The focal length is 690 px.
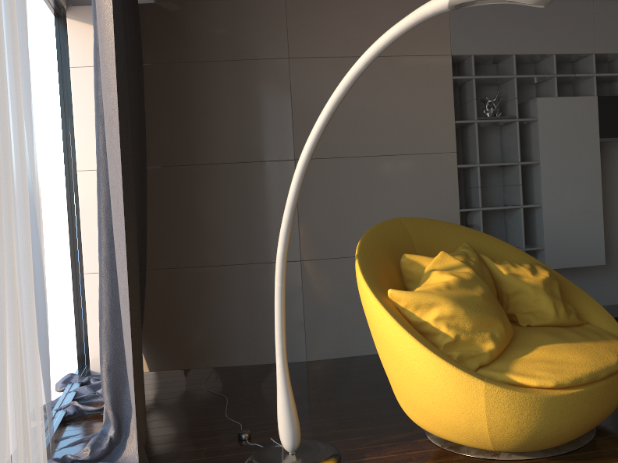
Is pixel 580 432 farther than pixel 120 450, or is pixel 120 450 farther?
pixel 120 450

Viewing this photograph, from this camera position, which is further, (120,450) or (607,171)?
(607,171)

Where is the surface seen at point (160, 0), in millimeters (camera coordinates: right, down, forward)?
(-982, -1547, 4702)

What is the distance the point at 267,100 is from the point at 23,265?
7.59 ft

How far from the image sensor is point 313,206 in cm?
477

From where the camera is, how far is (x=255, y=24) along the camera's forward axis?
4710 mm

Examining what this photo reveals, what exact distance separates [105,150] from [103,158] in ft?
0.13

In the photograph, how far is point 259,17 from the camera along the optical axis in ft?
15.4

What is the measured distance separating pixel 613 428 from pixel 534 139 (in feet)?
8.33

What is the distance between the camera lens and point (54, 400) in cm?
380

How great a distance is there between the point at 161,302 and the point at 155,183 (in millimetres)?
808

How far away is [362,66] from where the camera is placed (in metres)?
2.45

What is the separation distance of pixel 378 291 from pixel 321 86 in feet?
7.53

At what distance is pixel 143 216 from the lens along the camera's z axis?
452cm

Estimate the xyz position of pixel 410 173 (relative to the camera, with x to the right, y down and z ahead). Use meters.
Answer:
(0.72, -0.41, 4.82)

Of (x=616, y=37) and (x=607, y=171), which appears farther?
(x=607, y=171)

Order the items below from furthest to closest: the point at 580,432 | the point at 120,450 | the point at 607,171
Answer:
the point at 607,171 → the point at 120,450 → the point at 580,432

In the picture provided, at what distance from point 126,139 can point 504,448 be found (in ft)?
6.70

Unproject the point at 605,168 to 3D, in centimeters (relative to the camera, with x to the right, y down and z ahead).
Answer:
(242, -51, 534)

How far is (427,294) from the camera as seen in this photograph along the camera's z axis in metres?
2.75

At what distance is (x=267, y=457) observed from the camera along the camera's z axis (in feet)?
9.62

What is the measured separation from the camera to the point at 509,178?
5.09m

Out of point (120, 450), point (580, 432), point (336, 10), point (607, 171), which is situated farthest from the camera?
point (607, 171)
